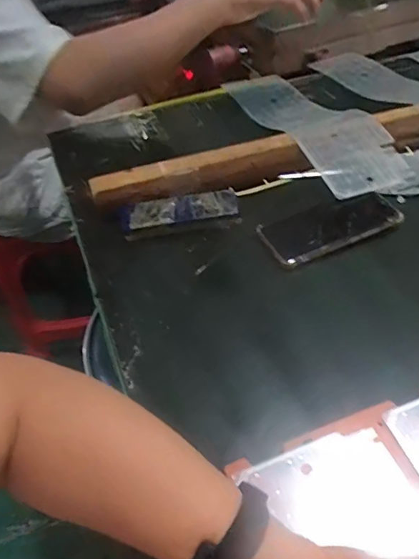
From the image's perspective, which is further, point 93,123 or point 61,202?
point 61,202

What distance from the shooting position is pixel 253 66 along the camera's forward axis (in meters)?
1.055

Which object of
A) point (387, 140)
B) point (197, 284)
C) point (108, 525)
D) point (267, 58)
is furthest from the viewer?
point (267, 58)

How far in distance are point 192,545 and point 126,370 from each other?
0.216m

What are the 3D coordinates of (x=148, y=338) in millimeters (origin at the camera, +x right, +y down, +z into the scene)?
(-62, 61, 474)

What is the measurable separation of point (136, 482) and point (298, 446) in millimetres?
154

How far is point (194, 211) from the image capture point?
1.886ft

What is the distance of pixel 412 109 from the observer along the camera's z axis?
697mm

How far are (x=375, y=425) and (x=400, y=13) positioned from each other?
0.999 m

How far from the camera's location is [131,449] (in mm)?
270

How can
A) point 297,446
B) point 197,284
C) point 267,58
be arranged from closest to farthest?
point 297,446 → point 197,284 → point 267,58

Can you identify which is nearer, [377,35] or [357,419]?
[357,419]

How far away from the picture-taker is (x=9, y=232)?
1126 mm

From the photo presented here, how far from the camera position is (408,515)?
322 millimetres

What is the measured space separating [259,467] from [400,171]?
1.436 ft

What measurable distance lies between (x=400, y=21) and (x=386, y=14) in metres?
0.048

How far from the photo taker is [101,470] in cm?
26.3

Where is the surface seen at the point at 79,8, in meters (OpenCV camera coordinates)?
(-0.402, -0.839, 1.551)

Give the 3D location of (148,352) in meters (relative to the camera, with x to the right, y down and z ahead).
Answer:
(-0.061, 0.073, 0.465)

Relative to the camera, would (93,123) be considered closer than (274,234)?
No

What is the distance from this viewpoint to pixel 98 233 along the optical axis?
0.598 meters

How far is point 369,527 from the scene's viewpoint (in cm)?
32.0

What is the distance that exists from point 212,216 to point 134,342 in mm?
197
